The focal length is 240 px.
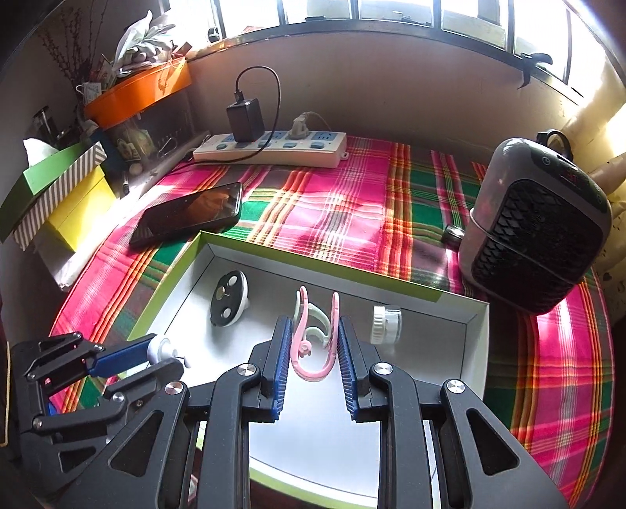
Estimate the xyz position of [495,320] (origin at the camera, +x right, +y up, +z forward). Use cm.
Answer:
(15.7, -4.9, 15.7)

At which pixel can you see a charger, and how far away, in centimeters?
[246,121], 30.7 centimeters

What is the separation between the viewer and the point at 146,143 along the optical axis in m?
0.372

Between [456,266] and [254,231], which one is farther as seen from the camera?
[254,231]

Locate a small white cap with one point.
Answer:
(385, 325)

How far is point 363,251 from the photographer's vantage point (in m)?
0.213

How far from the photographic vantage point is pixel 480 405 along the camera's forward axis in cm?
5.3

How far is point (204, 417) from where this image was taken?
2.50 inches

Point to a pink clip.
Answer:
[315,337]

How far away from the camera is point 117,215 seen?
31.8 centimetres

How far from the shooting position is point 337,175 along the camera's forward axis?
0.296 meters

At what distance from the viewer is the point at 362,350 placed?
9.2 centimetres

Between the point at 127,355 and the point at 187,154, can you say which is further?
the point at 187,154

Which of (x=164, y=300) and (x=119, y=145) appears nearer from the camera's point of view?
(x=164, y=300)

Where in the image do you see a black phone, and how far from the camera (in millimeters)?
(188, 213), 262 millimeters

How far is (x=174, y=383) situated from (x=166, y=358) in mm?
68

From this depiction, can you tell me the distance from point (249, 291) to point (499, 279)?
8.10 inches

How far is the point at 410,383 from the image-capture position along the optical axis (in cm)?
6.9

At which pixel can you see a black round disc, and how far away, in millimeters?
(228,298), 173 millimeters

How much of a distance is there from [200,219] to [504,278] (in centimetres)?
30.4

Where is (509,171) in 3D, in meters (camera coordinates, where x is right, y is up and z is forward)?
(0.123, 0.057, 0.104)

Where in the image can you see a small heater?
(536,231)

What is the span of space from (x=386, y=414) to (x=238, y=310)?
12.6 cm
